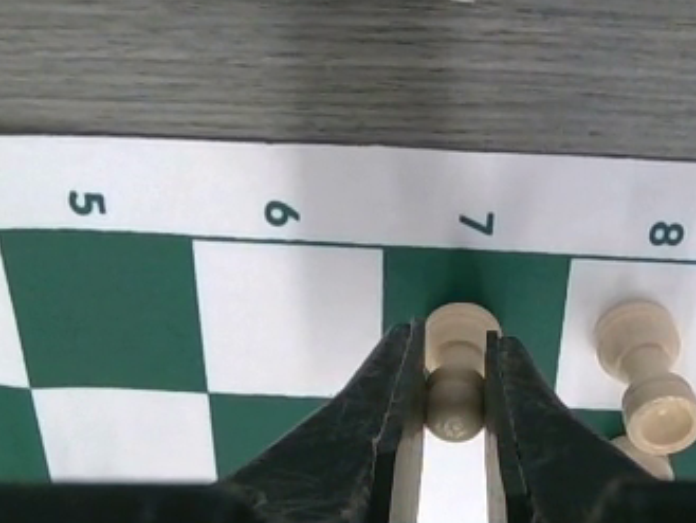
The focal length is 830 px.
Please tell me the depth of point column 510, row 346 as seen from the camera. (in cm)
13.3 cm
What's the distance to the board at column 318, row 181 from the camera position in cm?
15.8 cm
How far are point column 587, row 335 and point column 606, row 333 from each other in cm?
0.6 cm
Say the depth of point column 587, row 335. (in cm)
16.6 cm
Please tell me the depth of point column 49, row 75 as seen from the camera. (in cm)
15.6 cm
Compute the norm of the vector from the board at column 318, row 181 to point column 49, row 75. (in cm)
5.1 cm
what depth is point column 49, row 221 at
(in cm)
16.8 cm
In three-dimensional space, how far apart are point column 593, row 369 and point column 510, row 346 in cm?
4.5 cm
